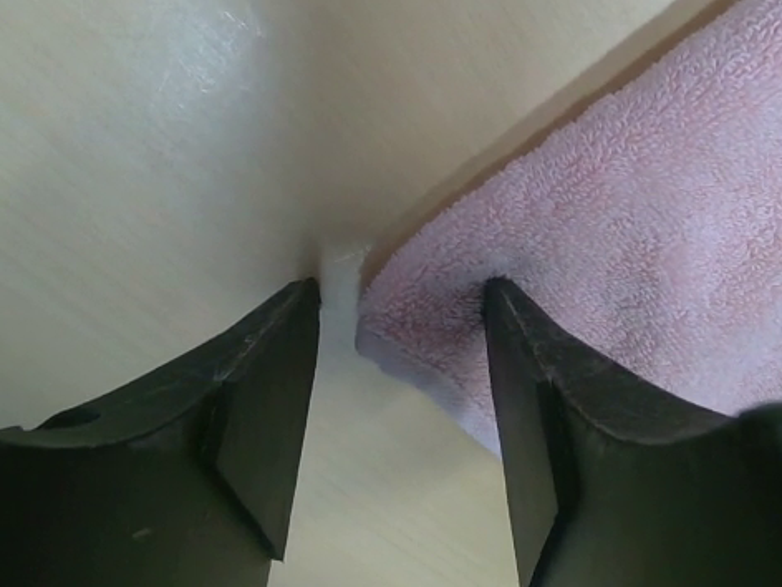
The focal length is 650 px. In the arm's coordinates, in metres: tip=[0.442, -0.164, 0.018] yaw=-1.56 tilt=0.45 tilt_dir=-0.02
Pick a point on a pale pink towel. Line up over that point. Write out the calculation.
Pale pink towel: pixel (736, 226)
Where the gripper would land: (400, 288)
Offset right in the picture ≈ 0.071 m
Offset up in the picture ≈ 0.018 m
Picture right, in the arm's axes = (cos(yaw), sin(yaw)) = (cos(-1.56), sin(-1.56)) = (0.011, -1.000)
Picture up, in the arm's axes = (-sin(yaw), cos(yaw)) = (1.000, 0.011)
Move = offset right * picture right + offset up * picture up = 0.071 * (0.011, -1.000) + 0.018 * (1.000, 0.011) = (0.019, -0.071) m
New position = tip + move = (0.442, -0.164) + (0.019, -0.071) = (0.461, -0.235) m
Distance to move = sqrt(0.019^2 + (-0.071)^2) = 0.073 m
Lined up before the move (within 0.02 m)? 0.073 >= 0.02, so no
